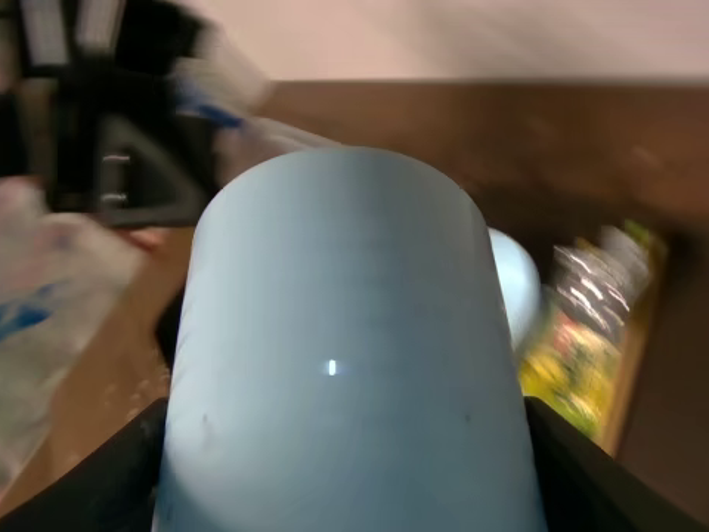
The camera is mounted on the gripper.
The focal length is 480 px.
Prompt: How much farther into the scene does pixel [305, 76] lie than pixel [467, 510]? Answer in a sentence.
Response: Pixel [305, 76] is farther by 824 millimeters.

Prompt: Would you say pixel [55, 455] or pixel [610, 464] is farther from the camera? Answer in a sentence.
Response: I'd go with pixel [55, 455].

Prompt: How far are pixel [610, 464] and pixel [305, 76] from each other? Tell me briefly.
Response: Looks like 910 millimeters.

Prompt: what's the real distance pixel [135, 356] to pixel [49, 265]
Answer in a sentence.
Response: I'd say 286 millimeters.

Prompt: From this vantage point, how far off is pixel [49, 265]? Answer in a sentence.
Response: Its depth is about 905 millimeters.

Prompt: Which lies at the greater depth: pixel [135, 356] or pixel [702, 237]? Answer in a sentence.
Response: Pixel [135, 356] is farther.

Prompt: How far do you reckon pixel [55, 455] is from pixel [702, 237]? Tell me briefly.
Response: Just about 947 millimeters.

